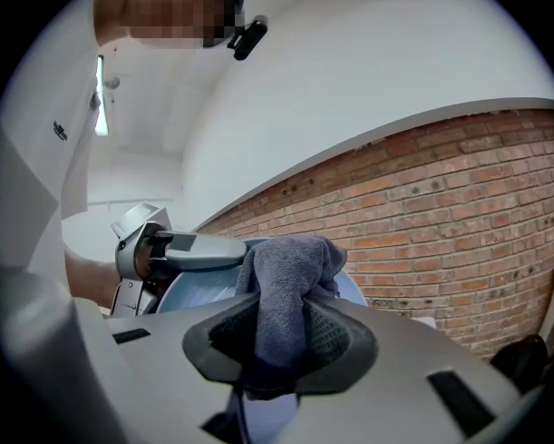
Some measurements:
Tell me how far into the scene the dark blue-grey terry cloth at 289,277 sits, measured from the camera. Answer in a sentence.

The depth of the dark blue-grey terry cloth at 289,277 is 8.8 centimetres.

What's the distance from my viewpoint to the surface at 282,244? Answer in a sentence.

The surface at 282,244 sits 9.7 centimetres from the camera.

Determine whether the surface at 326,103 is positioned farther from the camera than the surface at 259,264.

Yes.

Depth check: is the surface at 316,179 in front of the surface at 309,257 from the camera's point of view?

No.

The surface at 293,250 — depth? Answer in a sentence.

The picture puts the surface at 293,250 at a depth of 9.5 centimetres.

